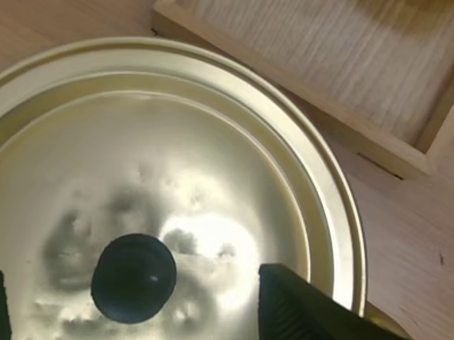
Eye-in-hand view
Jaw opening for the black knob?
2.6 cm
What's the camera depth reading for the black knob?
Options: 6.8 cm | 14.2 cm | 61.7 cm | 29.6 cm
14.2 cm
